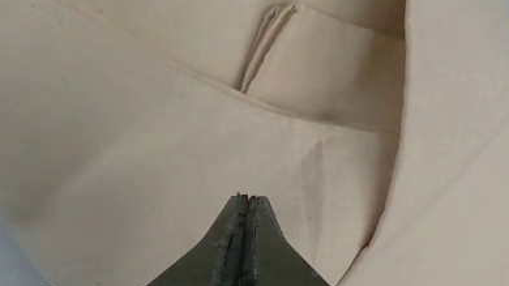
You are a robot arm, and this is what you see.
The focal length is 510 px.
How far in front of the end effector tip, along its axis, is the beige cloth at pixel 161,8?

8.5 centimetres

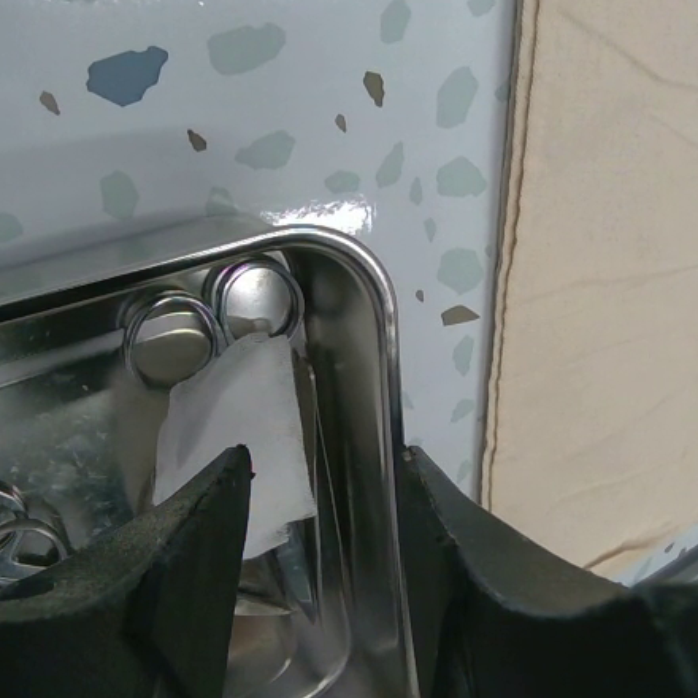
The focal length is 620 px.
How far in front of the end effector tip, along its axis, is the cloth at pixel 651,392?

11.2 centimetres

